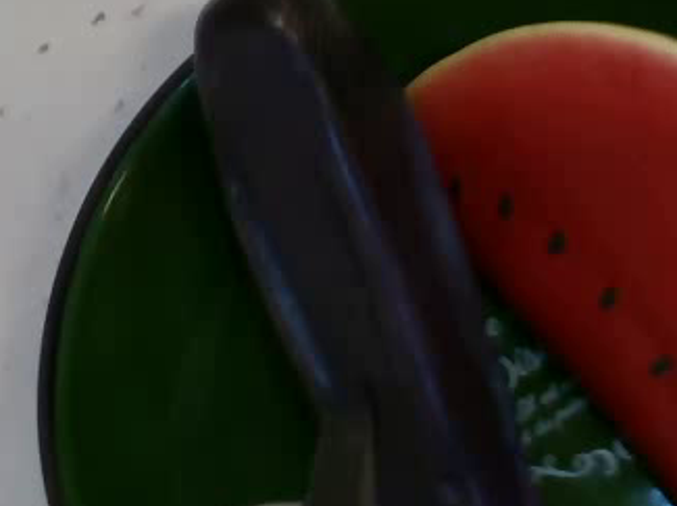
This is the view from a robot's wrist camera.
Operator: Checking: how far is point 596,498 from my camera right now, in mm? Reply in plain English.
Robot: In camera coordinates, point 596,498 has a depth of 294 mm.
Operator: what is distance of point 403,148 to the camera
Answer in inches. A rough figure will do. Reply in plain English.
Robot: The estimated depth of point 403,148 from the camera is 11 in.
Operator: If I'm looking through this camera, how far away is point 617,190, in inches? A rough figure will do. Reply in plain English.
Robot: The distance between the lens and point 617,190 is 11 in.
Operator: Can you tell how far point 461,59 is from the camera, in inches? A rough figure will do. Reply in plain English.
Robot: The depth of point 461,59 is 12 in.
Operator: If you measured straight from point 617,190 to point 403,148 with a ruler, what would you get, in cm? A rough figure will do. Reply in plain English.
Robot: In the real scene, point 617,190 and point 403,148 are separated by 5 cm, point to point.
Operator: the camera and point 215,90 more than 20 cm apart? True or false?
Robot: True.
